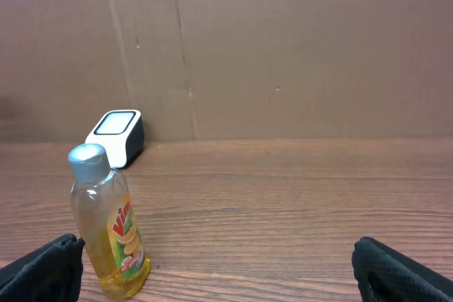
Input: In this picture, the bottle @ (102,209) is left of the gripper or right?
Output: left
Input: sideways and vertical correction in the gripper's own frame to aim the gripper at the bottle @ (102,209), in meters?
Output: left: 0.111 m, down: 0.080 m
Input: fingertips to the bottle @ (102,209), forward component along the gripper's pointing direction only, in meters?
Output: about 0.129 m
